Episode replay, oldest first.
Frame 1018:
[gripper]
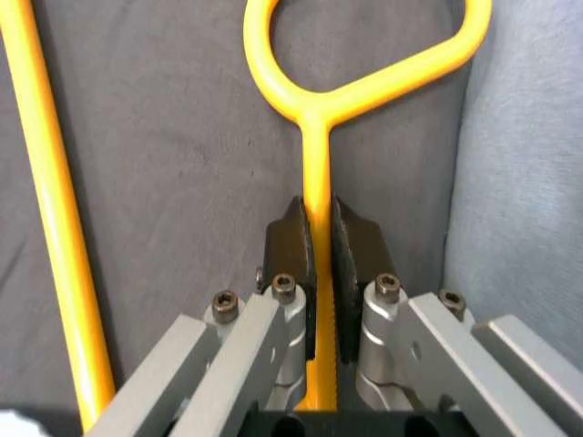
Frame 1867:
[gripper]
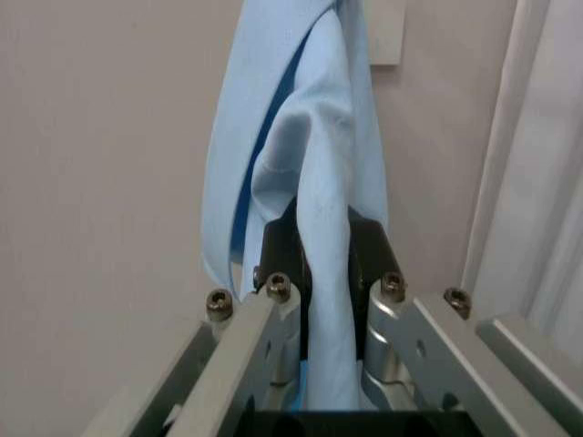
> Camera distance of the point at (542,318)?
47.2 cm.
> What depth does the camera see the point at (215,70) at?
40.6 cm.
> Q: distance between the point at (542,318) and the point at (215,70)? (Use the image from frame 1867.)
57.6 cm.
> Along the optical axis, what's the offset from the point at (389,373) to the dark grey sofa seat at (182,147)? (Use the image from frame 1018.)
6.1 cm.
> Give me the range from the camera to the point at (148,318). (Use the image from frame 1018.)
14.8 cm.
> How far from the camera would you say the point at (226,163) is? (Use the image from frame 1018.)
15.1 cm.
